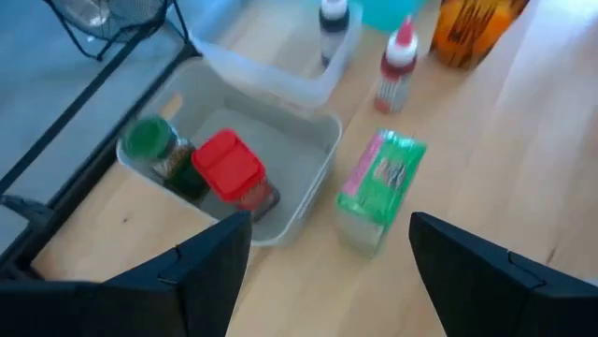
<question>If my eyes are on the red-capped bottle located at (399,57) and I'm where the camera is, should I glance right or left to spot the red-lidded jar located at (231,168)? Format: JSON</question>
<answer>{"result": "left"}</answer>
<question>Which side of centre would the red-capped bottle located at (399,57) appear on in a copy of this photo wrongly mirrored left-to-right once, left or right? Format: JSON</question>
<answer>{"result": "left"}</answer>
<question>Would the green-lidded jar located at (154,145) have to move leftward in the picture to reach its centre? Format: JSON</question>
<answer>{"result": "no"}</answer>
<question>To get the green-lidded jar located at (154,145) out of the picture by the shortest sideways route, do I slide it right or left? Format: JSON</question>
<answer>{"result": "left"}</answer>
